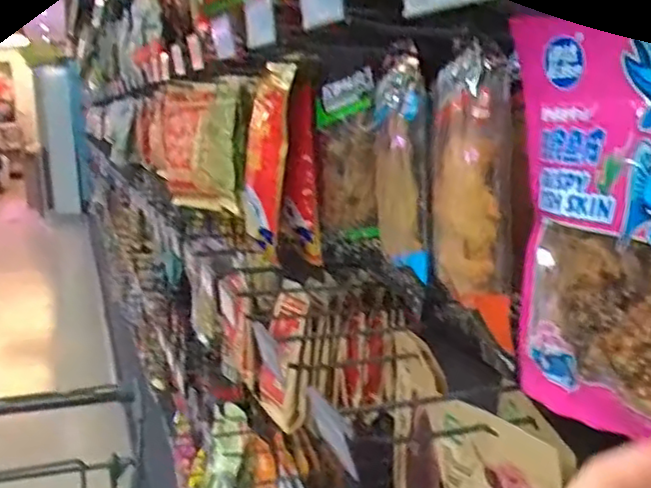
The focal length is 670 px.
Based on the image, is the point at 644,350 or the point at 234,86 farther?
the point at 234,86

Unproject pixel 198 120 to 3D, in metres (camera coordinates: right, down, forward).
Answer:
(-0.260, -0.252, 1.366)

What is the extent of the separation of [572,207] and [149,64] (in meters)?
1.666

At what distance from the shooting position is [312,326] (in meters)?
1.004

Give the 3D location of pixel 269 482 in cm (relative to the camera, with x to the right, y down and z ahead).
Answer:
(-9.2, 39.0, 109.7)

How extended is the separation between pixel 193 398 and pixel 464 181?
1.595 m

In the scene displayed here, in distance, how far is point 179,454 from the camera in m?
1.794

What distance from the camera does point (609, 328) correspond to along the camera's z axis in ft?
1.225

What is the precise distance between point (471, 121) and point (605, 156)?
0.410 ft

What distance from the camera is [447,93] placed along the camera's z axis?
1.784ft

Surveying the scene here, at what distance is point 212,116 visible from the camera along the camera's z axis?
4.194 ft

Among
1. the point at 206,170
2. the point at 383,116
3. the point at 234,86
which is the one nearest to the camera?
the point at 383,116

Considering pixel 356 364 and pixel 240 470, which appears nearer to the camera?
pixel 356 364

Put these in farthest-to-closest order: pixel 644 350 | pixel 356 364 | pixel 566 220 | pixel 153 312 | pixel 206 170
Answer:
1. pixel 153 312
2. pixel 206 170
3. pixel 356 364
4. pixel 566 220
5. pixel 644 350

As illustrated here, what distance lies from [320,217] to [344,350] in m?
0.234

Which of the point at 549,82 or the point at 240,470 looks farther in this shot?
the point at 240,470

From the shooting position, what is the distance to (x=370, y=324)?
1.031 m

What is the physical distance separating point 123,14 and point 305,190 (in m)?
2.118

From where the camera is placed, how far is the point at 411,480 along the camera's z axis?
2.470ft

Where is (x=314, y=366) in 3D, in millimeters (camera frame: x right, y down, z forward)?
(-17, 184, 1006)

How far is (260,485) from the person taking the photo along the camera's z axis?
3.635ft

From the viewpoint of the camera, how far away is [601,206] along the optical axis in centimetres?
37.7

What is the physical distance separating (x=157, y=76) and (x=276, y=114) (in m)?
1.110
